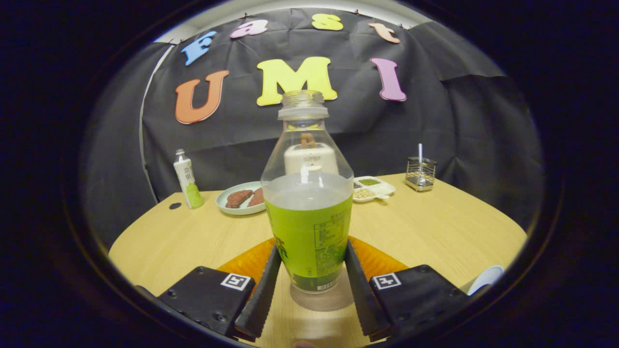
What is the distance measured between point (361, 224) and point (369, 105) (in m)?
0.535

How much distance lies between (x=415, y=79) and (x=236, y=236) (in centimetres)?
102.8

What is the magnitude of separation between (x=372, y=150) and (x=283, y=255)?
604 millimetres

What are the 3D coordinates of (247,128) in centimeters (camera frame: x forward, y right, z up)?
(52.9, -25.4, 21.2)

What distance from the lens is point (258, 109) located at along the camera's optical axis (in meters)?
0.517

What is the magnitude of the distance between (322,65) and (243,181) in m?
0.652

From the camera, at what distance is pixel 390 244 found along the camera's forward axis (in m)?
0.214

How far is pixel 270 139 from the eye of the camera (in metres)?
0.552

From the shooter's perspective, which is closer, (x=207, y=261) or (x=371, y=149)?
(x=207, y=261)

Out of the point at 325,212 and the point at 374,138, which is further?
the point at 374,138

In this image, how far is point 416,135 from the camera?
0.608 m

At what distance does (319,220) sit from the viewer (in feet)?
0.280

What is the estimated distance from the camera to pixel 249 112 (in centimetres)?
51.4

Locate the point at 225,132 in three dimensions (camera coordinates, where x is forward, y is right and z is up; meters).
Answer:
(0.518, -0.348, 0.204)

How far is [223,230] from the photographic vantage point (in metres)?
0.278

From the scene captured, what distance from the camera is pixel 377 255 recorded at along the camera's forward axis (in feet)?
0.320

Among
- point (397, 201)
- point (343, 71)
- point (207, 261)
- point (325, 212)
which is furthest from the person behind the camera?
point (343, 71)

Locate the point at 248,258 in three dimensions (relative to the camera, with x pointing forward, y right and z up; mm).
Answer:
(97, -51, -72)

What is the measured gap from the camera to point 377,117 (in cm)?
56.8

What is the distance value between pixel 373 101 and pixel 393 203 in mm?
480

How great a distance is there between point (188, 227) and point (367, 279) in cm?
40.7

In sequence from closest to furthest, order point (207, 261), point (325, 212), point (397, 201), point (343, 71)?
1. point (325, 212)
2. point (207, 261)
3. point (397, 201)
4. point (343, 71)

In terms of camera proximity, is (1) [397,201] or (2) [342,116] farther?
(2) [342,116]
